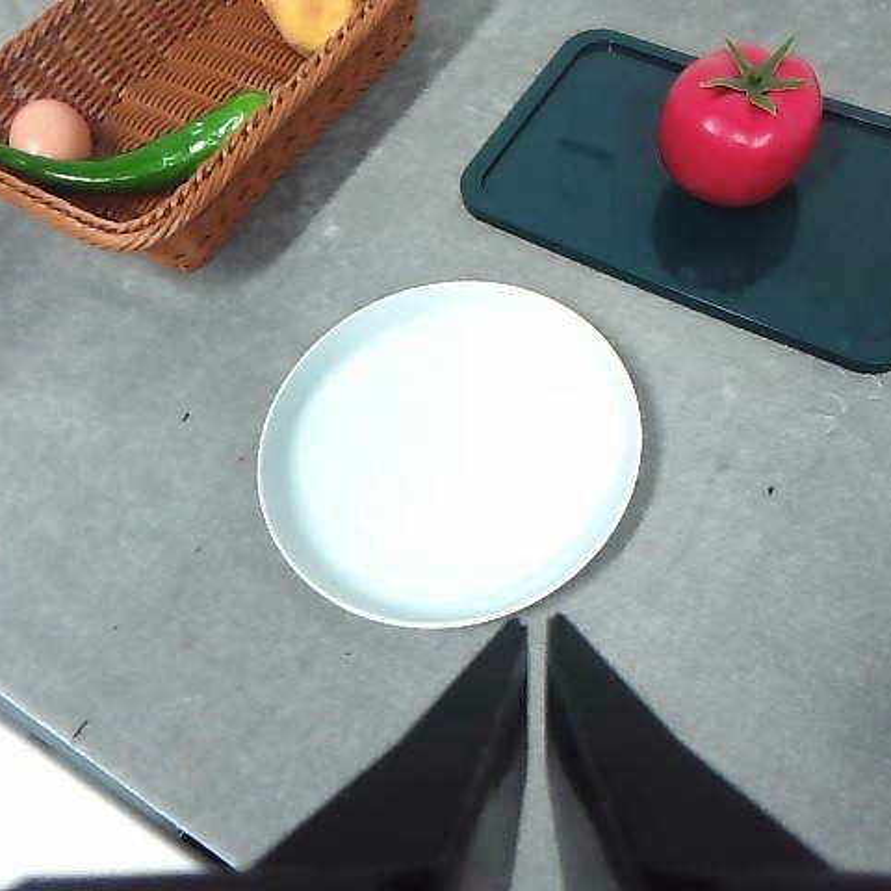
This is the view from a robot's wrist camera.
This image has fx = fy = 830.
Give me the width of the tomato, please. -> Roughly 3.2in.
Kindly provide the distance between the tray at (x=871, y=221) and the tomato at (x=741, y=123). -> Roughly 3.8in.
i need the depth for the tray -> Roughly 17.8in.
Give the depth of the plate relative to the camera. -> Roughly 16.3in.
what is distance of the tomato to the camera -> Roughly 16.3in.
